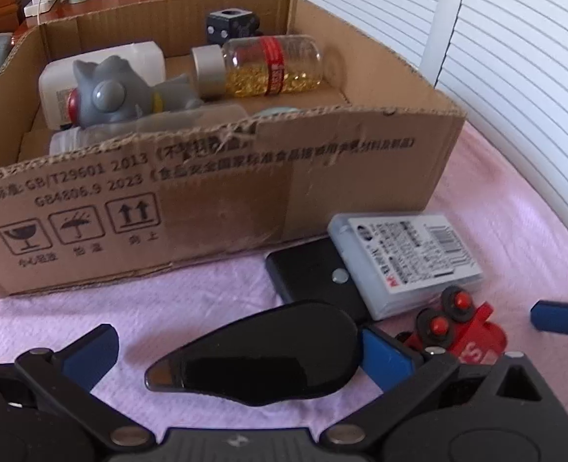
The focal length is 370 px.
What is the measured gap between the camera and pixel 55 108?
0.185 metres

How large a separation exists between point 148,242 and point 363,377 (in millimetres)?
111

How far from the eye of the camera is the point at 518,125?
43.9 cm

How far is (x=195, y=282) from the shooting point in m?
0.168

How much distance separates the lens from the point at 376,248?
0.168 meters

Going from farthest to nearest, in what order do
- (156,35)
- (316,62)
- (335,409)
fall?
(156,35), (316,62), (335,409)

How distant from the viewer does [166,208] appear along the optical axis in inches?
5.47

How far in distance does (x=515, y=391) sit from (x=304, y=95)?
242 mm

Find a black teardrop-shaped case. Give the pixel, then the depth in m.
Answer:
(262, 366), 0.125 m

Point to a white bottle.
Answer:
[139,59]

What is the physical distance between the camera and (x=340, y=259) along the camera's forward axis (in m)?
0.178

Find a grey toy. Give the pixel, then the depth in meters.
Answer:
(124, 93), 0.161 meters

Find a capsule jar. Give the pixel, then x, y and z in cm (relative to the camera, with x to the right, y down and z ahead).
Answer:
[267,66], at (-0.9, -11.3, 23.4)

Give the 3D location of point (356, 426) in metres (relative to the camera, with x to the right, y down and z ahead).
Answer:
(0.015, 0.038, 0.063)

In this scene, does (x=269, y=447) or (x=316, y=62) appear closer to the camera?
(x=269, y=447)

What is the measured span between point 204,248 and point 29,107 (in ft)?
0.619

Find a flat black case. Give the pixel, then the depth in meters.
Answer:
[316, 277], 0.171 meters

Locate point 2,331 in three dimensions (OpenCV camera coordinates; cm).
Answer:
(-13.2, 4.8, 13.1)

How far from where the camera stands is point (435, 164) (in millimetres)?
179

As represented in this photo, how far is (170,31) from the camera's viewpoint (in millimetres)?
295

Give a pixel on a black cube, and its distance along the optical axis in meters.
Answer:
(232, 24), 0.267 meters

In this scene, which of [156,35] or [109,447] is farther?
[156,35]

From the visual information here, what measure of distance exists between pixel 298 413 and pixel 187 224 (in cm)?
9.1
